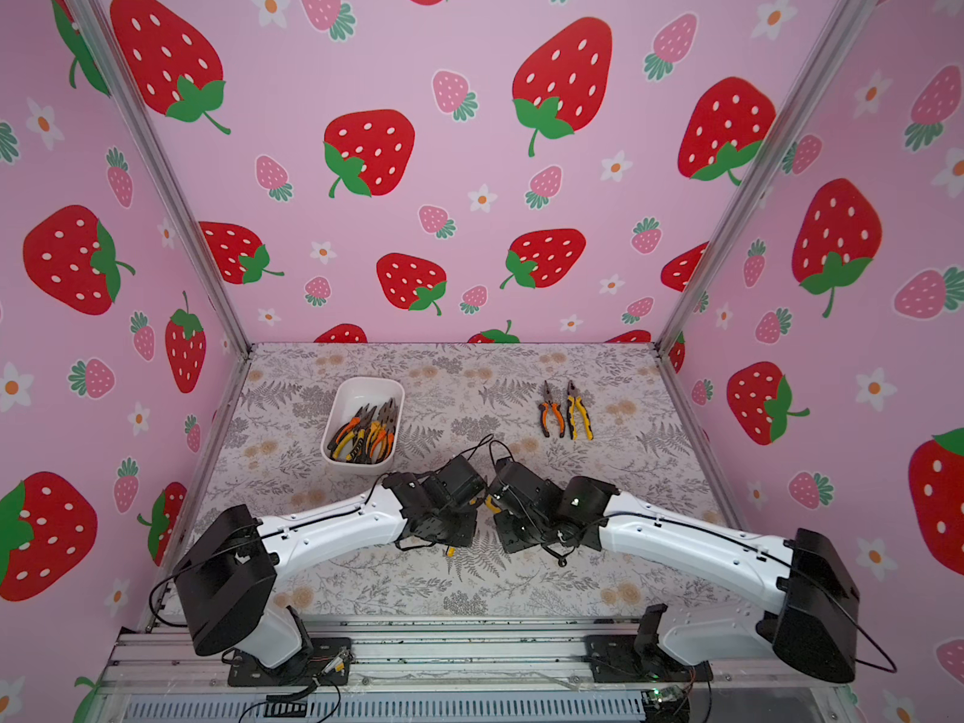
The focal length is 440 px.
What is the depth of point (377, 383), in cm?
106.6
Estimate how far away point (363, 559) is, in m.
0.867
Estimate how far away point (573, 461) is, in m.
1.006
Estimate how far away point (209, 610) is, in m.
0.429
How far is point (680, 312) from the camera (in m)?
1.163
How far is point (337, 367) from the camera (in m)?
1.188
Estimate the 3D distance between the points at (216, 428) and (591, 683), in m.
0.977
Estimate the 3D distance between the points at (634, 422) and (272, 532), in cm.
90.9
